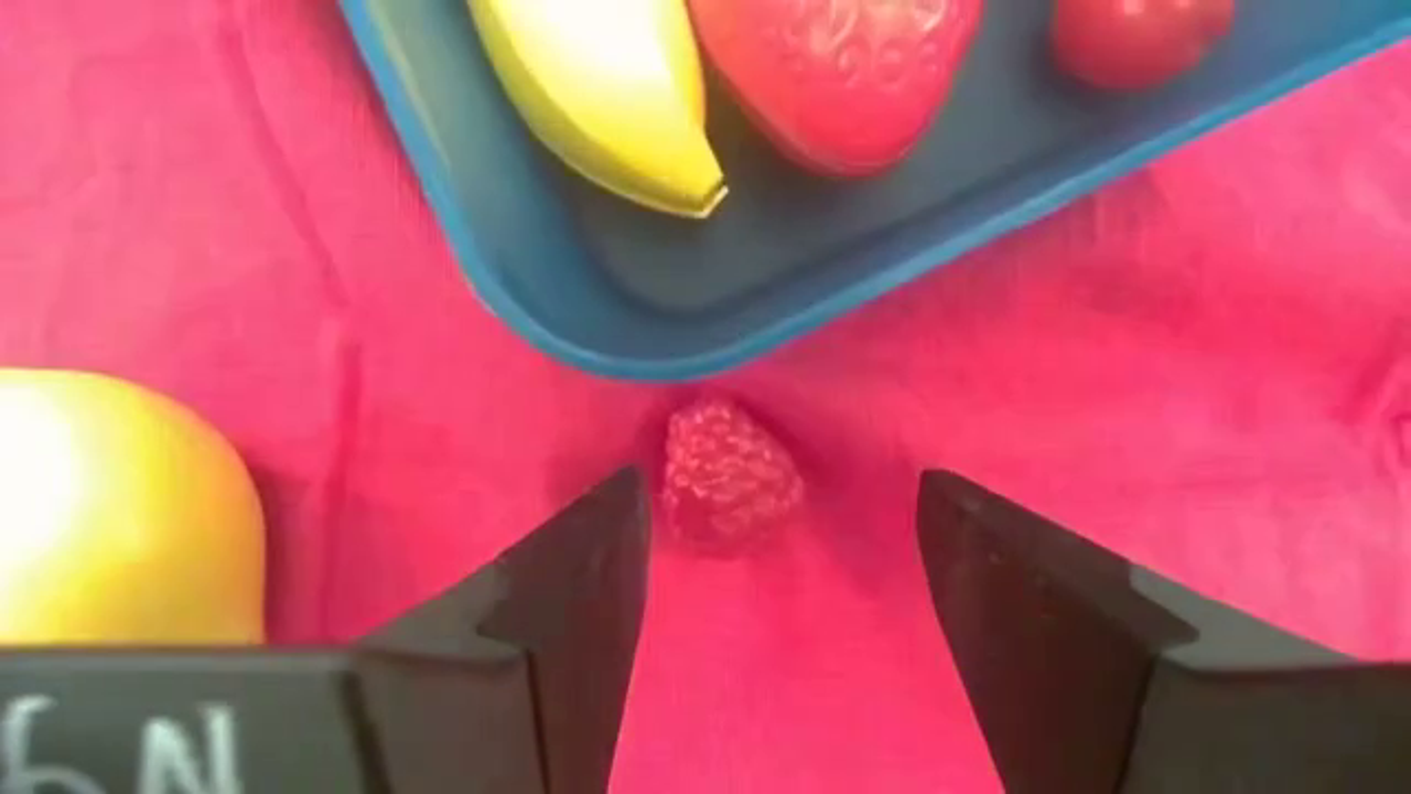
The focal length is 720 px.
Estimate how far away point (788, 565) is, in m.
0.131
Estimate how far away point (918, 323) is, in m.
0.131
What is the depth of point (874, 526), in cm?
13.1
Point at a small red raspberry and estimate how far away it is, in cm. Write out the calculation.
Location: (728, 468)
Edge pixels: (667, 429), (773, 535)
Apparent size = sqrt((773 - 667)^2 + (535 - 429)^2) = 150 px
Real size: about 2.8 cm
Depth = focal length * real size / apparent size = 720 * 2.8 / 150 = 13.4 cm
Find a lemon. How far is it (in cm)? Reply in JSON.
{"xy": [111, 530], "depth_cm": 9.5}
